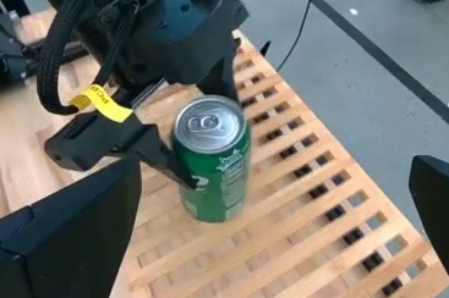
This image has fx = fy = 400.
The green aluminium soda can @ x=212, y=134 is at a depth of 300 millimeters.
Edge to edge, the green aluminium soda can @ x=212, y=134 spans 54 millimeters.
